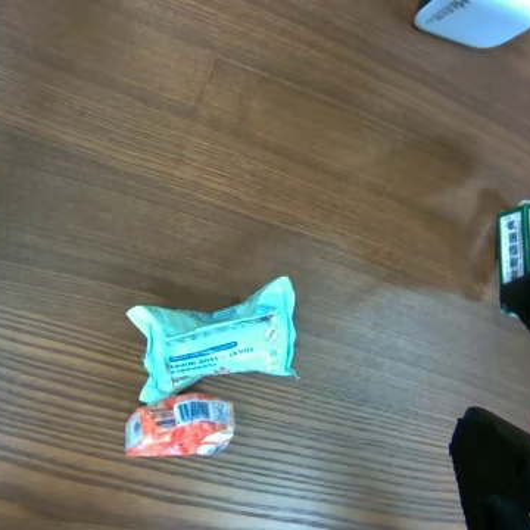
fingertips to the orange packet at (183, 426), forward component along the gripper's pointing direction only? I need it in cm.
17.7 cm
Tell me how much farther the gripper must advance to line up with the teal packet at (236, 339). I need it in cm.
20.8 cm
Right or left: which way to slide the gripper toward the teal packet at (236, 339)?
Right
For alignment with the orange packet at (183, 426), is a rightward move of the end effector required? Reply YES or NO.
NO
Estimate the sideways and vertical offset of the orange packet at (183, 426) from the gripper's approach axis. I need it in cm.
Left: 2.5 cm / down: 17.2 cm
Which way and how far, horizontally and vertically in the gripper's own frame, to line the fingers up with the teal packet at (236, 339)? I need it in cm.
Right: 1.2 cm / down: 12.1 cm
